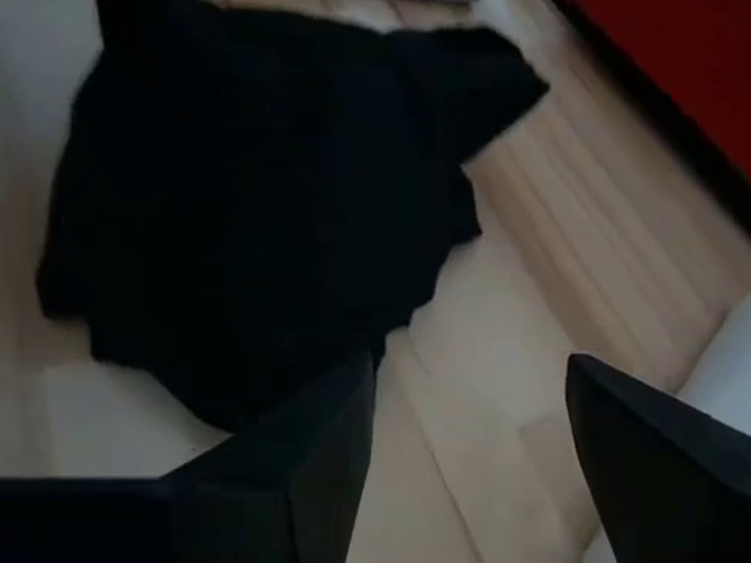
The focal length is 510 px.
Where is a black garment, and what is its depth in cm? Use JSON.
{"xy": [257, 205], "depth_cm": 20.3}
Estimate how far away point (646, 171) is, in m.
0.441
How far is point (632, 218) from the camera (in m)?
0.390
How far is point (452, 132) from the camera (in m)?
0.262
